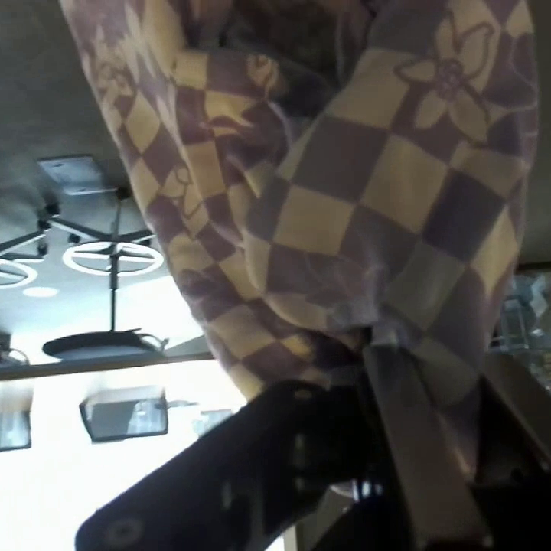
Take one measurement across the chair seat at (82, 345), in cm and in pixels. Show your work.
Real span ≈ 50.5 cm
Edges: (42, 348), (148, 342)
Span in pixels = √((148 - 42)² + (348 - 342)²) = 106 px
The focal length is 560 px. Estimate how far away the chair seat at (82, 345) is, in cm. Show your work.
Distance from the camera = focal length × real span / span in pixels = 560 × 50.5 / 106 = 266.8 cm
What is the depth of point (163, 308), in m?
4.67
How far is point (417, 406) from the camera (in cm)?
10.6
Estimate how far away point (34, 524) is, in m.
4.33
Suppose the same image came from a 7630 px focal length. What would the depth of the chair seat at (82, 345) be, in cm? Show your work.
Distance from the camera = focal length × real span / span in pixels = 7630 × 50.5 / 106 = 3635.0 cm
